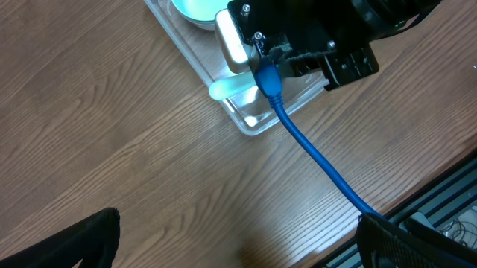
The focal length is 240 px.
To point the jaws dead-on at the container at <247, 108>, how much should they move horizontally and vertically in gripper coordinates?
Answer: 1.4 cm right / 7.4 cm down
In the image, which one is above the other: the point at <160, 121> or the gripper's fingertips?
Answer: The point at <160, 121>
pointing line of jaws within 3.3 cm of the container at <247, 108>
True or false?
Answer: False
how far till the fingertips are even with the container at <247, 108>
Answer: 33.1 cm
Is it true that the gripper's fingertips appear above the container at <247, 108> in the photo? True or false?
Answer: False
